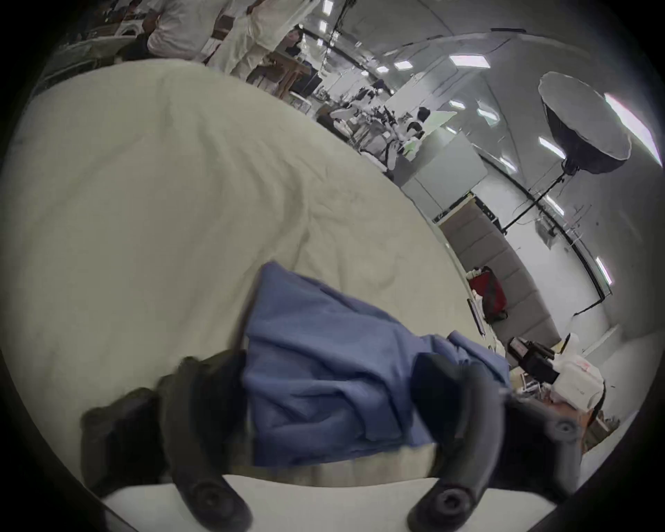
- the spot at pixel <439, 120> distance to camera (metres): 2.67
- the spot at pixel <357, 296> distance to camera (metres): 0.20
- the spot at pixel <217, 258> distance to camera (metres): 0.12
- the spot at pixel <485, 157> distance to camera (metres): 5.53
